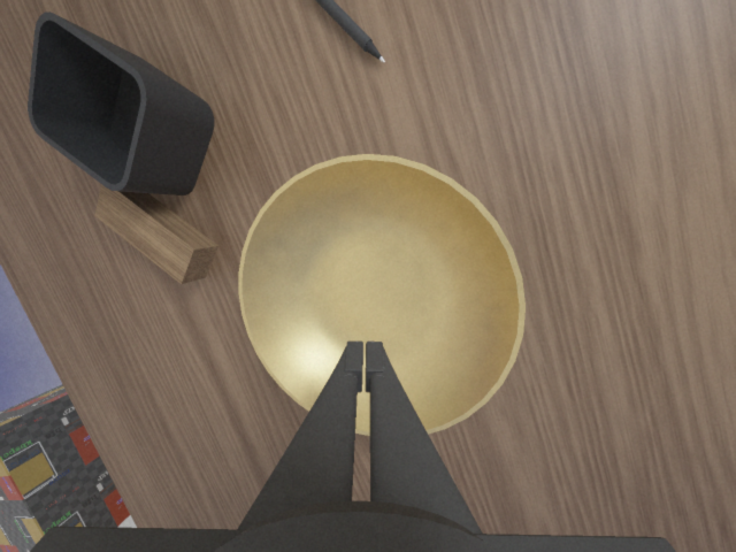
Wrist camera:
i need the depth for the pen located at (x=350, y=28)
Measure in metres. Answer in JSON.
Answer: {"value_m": 0.173}
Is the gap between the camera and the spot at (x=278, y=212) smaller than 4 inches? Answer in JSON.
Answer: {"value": false}
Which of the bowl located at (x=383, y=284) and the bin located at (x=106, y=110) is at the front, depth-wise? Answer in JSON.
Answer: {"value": "bowl"}
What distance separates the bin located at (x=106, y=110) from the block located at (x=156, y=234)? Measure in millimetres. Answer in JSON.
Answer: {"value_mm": 121}
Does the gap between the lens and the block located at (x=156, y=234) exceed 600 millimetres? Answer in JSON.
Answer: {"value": false}
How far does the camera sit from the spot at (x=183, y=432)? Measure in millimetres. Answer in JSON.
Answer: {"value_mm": 321}
